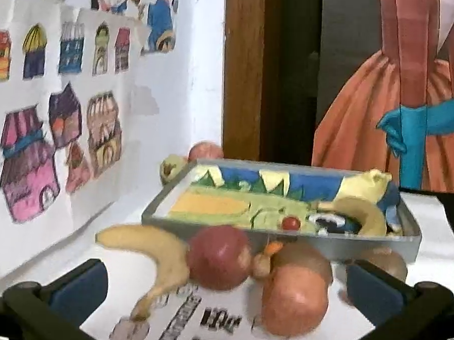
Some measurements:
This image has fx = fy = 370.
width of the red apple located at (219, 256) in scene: 6.9 cm
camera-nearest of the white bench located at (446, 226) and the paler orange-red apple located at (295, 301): The paler orange-red apple
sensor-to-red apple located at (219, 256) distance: 35.7 cm
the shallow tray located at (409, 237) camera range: 44.3 cm
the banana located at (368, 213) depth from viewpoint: 48.8 cm
